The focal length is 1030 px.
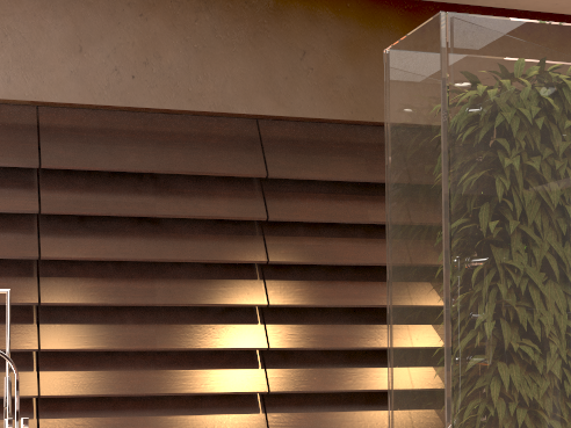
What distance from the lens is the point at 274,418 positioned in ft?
14.6

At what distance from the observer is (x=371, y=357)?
4676 millimetres

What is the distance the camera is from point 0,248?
164 inches

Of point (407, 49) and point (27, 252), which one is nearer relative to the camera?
point (407, 49)

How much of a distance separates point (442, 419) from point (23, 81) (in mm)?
2561

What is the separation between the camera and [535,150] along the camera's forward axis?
2.71 metres

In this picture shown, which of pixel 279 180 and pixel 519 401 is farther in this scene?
pixel 279 180

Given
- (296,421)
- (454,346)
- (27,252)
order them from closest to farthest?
(454,346)
(27,252)
(296,421)

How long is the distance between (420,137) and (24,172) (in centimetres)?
213

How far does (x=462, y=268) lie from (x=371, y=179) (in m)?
2.12

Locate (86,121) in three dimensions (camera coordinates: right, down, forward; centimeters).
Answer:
(-86, -40, 445)

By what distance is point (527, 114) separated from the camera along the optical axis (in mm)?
2712

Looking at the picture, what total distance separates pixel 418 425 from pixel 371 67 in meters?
2.50

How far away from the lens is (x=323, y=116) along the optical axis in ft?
15.6

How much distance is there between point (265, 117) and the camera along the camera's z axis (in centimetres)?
471

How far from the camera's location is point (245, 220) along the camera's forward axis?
4598 millimetres

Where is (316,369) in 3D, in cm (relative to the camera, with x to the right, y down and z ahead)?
(14, 69, 456)

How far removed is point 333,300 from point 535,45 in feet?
6.74

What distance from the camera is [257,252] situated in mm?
4507

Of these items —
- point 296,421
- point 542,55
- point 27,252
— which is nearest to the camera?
point 542,55

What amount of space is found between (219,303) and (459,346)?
1.97 meters

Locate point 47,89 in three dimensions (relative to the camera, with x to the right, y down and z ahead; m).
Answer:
(-1.01, -0.52, 4.37)
